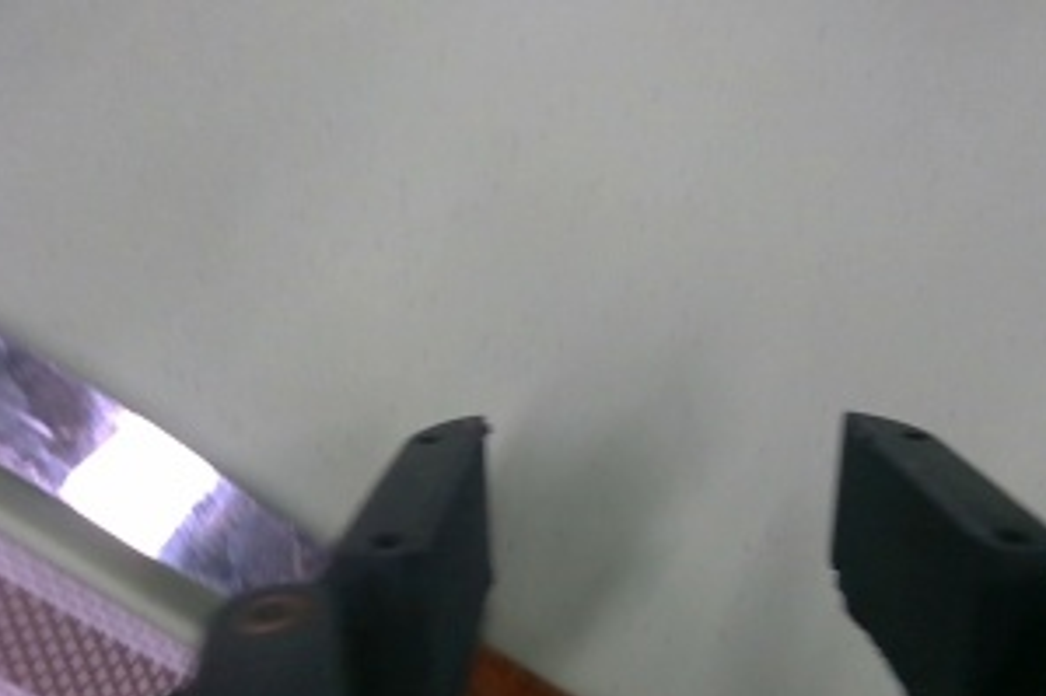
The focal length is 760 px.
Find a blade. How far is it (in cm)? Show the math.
Location: (1, 400)
Opposite edges: (45, 491), (103, 395)
Size in pixels = √((103 − 45)² + (491 − 395)²) = 112 px
True size ≈ 1.7 cm
Distance = focal length × true size ÷ size in pixels = 760 × 1.7 ÷ 112 = 11.5 cm
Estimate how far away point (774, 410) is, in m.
0.146
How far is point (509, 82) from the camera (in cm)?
14.3
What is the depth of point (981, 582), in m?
0.070
